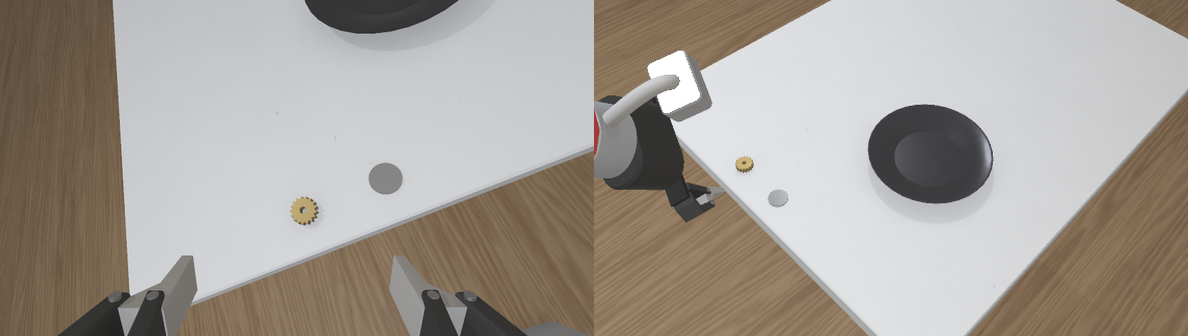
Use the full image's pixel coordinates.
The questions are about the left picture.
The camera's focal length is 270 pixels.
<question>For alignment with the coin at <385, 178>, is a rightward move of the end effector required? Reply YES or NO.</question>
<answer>YES</answer>
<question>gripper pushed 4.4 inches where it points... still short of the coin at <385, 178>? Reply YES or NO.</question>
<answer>NO</answer>
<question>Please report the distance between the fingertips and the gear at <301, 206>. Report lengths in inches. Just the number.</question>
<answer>3</answer>
